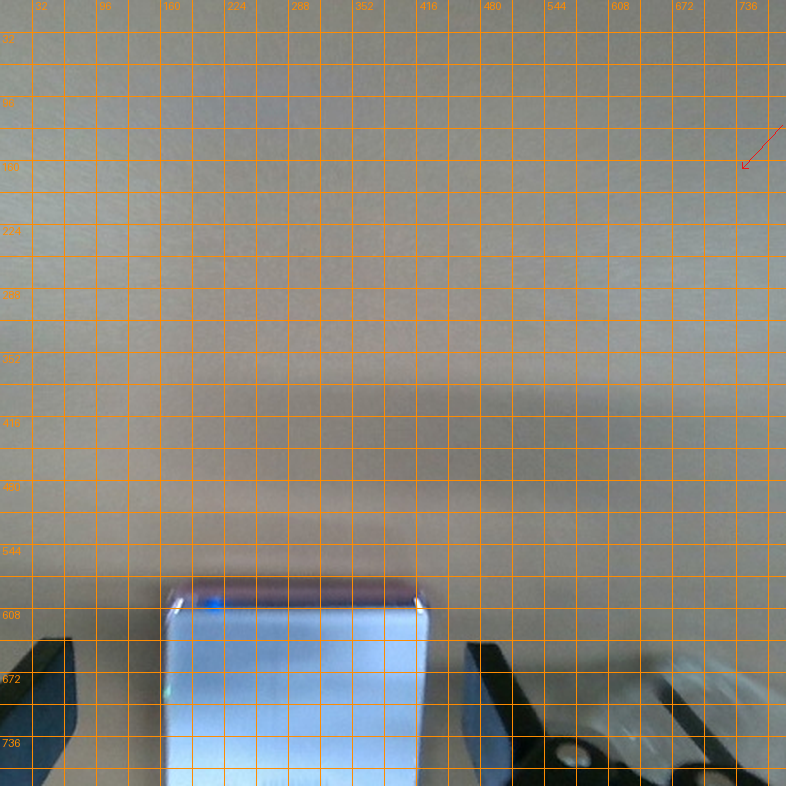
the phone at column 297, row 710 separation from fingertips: 1.6 inches.
